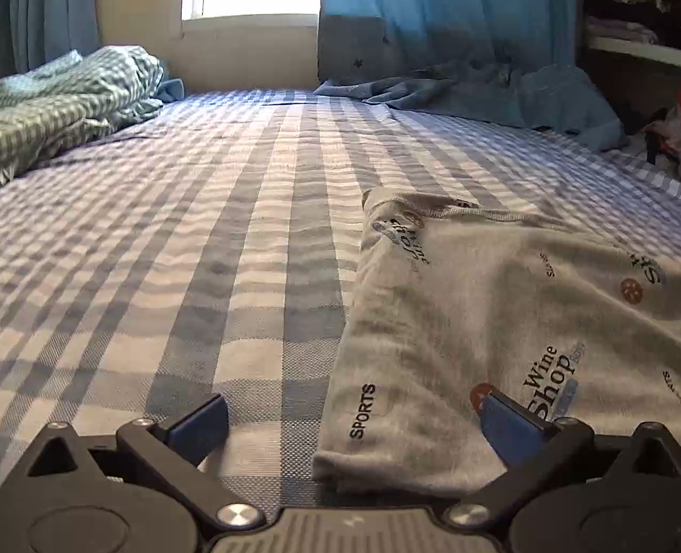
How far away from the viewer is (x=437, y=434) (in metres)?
0.131

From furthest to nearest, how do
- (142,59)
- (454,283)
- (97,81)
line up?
1. (142,59)
2. (97,81)
3. (454,283)

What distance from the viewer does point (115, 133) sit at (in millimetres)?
675

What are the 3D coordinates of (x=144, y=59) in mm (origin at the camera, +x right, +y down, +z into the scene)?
(-478, -535, 767)

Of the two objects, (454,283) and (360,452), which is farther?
(454,283)

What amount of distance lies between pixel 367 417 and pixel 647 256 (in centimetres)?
35.8

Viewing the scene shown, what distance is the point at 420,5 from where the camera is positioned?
110.9 centimetres

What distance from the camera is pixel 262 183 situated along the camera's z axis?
387 millimetres

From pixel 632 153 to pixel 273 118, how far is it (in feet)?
2.892

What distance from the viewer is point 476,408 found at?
5.75 inches

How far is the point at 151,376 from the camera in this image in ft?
0.533

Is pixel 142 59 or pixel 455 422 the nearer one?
pixel 455 422

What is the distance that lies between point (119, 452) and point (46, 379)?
0.118 metres

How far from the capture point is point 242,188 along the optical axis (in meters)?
0.377

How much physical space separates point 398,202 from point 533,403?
168mm

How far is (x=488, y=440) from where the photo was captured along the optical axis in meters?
0.120

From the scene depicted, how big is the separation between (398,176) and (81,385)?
375mm

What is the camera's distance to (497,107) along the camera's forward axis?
0.996 metres

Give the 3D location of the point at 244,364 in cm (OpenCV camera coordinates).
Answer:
(-4.4, 4.0, 17.3)

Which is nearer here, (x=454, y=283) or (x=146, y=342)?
(x=146, y=342)

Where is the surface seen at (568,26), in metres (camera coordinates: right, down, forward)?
(0.778, -0.895, 0.998)

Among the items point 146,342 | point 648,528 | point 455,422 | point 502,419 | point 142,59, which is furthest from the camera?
point 142,59

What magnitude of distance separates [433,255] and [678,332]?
0.538ft
